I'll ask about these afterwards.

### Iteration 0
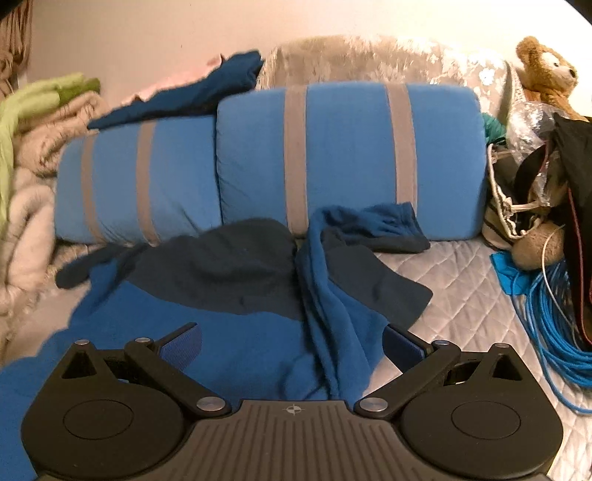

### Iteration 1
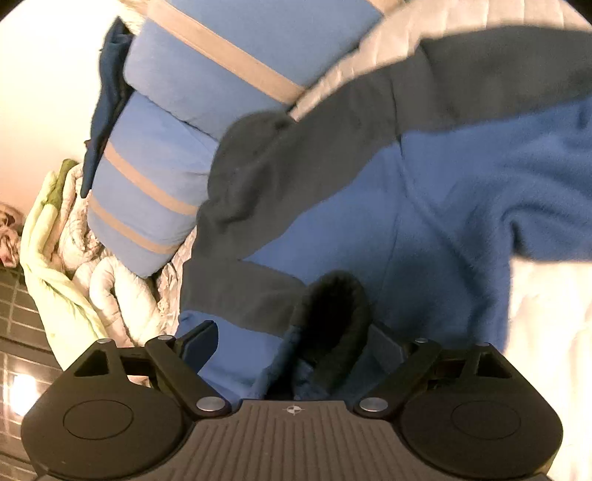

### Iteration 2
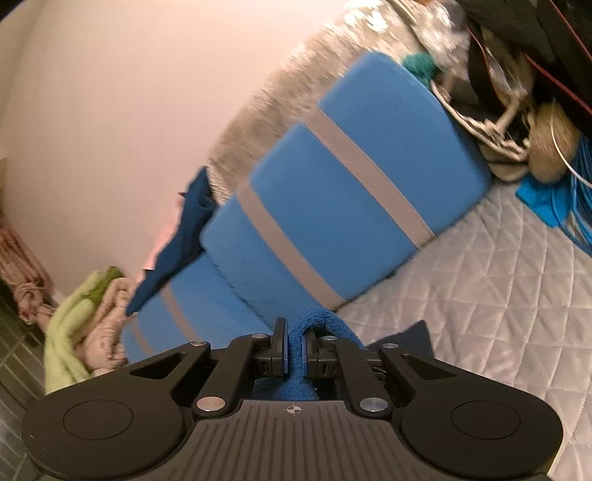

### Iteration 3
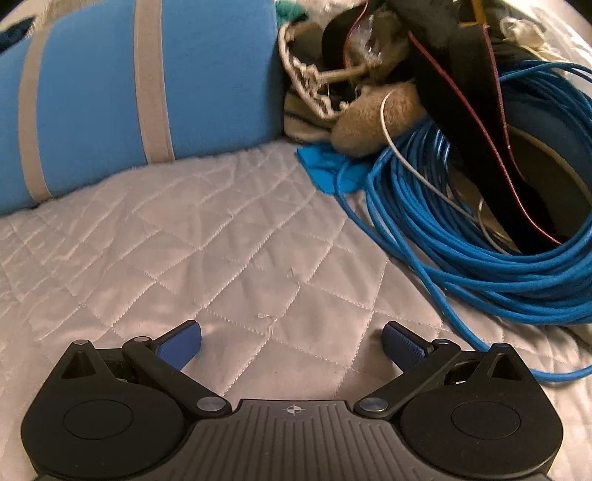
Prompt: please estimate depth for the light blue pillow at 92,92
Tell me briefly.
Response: Maybe 0.248 metres.

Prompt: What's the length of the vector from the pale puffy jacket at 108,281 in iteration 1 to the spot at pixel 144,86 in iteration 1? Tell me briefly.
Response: Straight line: 0.606 metres.

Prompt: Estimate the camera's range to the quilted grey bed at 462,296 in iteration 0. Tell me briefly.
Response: 0.383 metres or so.

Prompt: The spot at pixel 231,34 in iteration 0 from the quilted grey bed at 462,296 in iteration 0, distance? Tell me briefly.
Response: About 0.922 metres, straight-line.

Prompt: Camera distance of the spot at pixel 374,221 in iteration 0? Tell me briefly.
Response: Around 0.462 metres.

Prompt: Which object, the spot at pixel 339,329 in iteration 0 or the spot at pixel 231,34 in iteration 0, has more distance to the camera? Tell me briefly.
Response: The spot at pixel 231,34 in iteration 0 is farther.

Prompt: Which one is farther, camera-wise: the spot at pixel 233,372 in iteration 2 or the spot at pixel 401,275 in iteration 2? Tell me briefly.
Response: Probably the spot at pixel 401,275 in iteration 2.

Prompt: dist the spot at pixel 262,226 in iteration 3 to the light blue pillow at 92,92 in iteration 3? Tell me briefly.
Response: Approximately 0.316 metres.

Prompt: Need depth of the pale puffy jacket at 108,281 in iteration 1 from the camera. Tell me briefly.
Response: Around 0.729 metres.

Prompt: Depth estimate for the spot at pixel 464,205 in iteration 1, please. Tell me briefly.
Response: Estimated at 0.154 metres.

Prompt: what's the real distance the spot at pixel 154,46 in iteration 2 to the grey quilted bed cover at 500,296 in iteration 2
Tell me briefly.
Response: My estimate is 1.103 metres.

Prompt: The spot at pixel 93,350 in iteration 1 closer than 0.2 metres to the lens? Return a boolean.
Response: True

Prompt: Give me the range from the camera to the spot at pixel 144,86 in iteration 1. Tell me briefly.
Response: Maybe 0.371 metres.

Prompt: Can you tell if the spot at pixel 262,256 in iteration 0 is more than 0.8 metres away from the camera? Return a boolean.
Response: False

